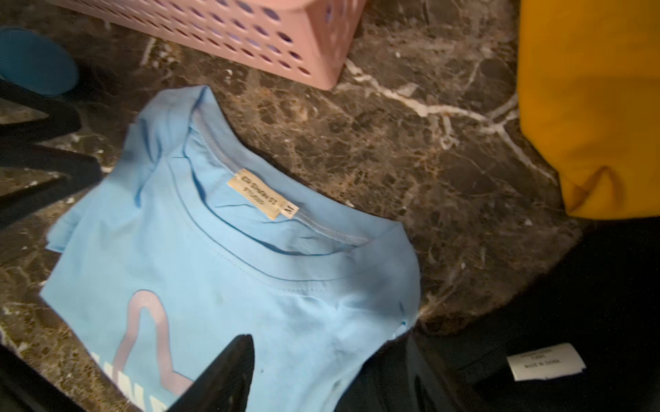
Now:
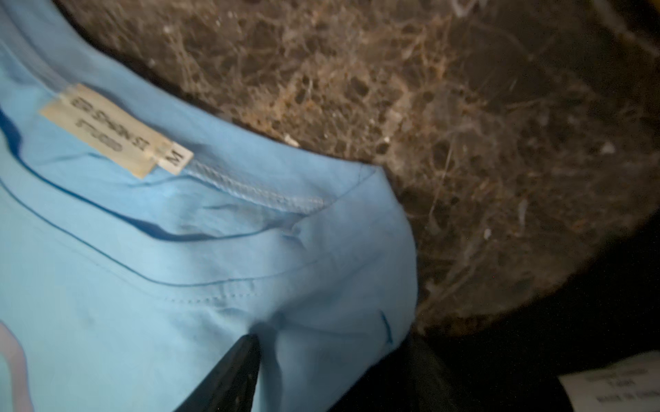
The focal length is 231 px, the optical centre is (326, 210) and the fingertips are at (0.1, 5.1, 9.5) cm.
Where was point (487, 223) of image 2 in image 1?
[463, 259]
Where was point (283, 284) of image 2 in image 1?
[343, 284]
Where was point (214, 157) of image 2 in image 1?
[308, 210]
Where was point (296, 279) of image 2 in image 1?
[350, 282]
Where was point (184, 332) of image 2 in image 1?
[283, 308]
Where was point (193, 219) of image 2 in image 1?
[294, 243]
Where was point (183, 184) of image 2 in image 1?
[292, 223]
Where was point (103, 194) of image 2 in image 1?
[246, 226]
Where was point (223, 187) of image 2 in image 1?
[312, 227]
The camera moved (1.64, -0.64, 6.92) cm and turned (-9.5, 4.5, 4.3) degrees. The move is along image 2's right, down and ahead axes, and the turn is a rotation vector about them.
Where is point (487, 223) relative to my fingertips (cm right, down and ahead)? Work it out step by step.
In image 1: (463, 259)
Lens distortion: small
With the camera's turn undone = (463, 259) rotated by (9.5, -4.5, -4.3) degrees = (439, 210)
Disparity in x = 439 - 487 = -48 px
Pixels from centre = 439 - 326 = 113 px
Depth = (focal length · move right - pixels from centre · move ahead) / disparity = (231 · 1.64 - 113 · 6.92) / (-48) = (378.84 - 781.96) / (-48) = -403.12 / (-48) = 8.4 cm
Right of the camera = (x - centre x) · depth / focal length = (487 - 326) · 8.4 / 231 = 5.9 cm
Down from the camera = (y - centre y) · depth / focal length = (223 - 210) · 8.4 / 231 = 0.5 cm
From the fingertips = (right, down, depth) - fingertips = (5.9, 0.5, 8.4) - (0.1, 5.1, 9.5) = (5.8, -4.6, -1.1) cm
Between the fingers? no
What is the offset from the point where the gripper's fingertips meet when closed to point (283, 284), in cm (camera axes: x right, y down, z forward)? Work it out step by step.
In image 1: (343, 284)
Lens distortion: small
With the camera's turn undone = (343, 284) rotated by (9.5, -4.5, -4.3) degrees = (328, 243)
Disparity in x = 328 - 283 = 45 px
Pixels from centre = 328 - 326 = 2 px
Depth = (focal length · move right - pixels from centre · move ahead) / disparity = (231 · 1.64 - 2 · 6.92) / 45 = (378.84 - 13.84) / 45 = 365 / 45 = 8.1 cm
Right of the camera ≈ -1.5 cm
Down from the camera ≈ 2.4 cm
From the fingertips = (right, down, depth) - fingertips = (-1.5, 2.4, 8.1) - (0.1, 5.1, 9.5) = (-1.6, -2.7, -1.4) cm
Between the fingers? no
